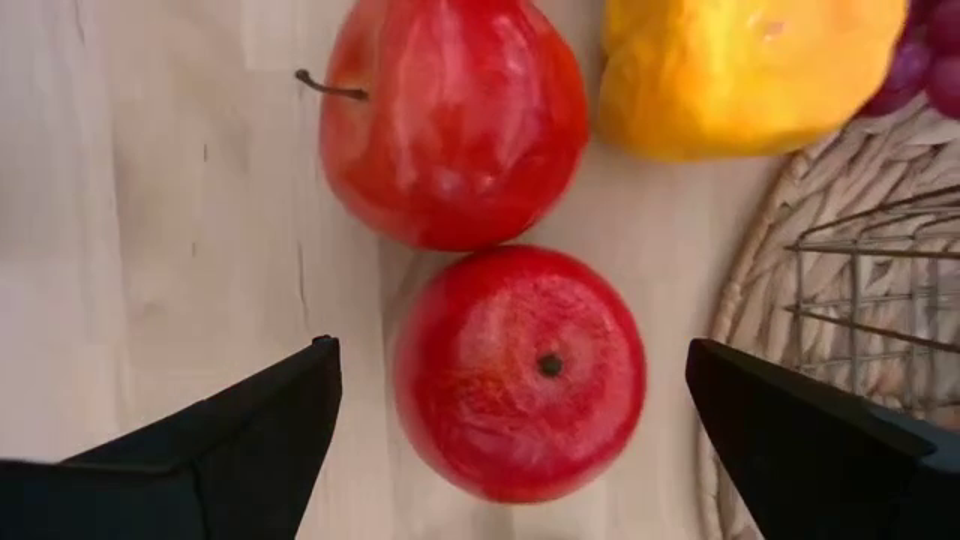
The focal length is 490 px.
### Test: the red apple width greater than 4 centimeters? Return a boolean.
true

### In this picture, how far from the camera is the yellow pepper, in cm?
In camera coordinates, the yellow pepper has a depth of 12.8 centimeters.

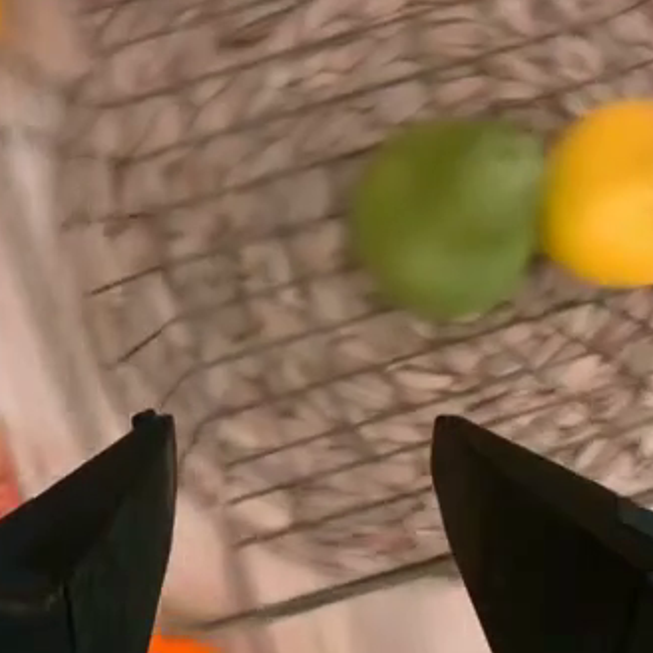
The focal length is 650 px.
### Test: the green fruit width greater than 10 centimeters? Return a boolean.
false

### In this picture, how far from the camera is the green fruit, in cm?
In camera coordinates, the green fruit has a depth of 22.8 centimeters.

